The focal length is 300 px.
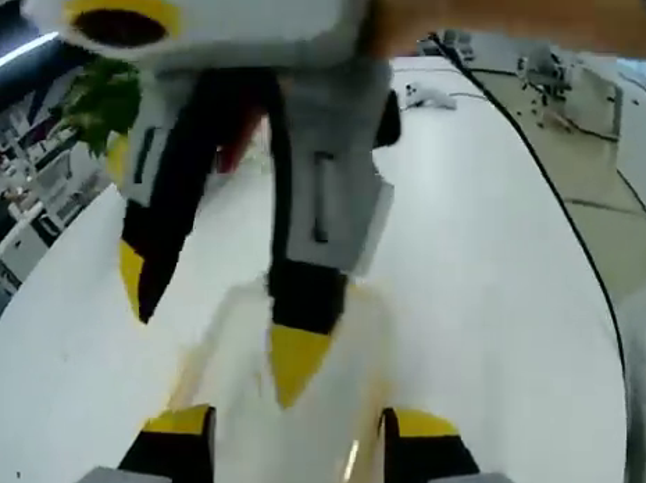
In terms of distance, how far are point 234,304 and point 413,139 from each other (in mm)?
386

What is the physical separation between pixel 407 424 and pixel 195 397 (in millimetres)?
193

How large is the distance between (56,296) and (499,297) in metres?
0.700

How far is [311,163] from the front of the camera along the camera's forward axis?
0.083m

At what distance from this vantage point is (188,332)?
26.0cm

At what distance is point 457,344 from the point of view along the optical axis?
19.4 cm

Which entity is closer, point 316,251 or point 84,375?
point 316,251

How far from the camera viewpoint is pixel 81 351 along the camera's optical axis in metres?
0.267

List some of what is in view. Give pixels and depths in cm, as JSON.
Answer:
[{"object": "round white table", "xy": [514, 276], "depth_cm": 22.4}, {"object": "green plant", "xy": [103, 96], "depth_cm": 29.8}]

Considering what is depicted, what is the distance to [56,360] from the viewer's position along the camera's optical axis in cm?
26.3

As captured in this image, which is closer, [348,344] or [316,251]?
[316,251]

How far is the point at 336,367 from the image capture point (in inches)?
8.05

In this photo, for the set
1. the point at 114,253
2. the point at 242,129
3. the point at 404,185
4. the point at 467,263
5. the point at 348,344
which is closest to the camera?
the point at 242,129

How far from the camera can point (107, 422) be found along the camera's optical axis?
7.41 inches

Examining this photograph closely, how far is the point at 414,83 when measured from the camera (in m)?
0.584

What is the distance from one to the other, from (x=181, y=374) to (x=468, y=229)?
31.6cm

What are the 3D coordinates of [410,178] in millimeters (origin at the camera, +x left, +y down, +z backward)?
(-116, -85, -371)

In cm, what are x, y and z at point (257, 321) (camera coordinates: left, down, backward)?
(5.9, 7.2, -25.3)
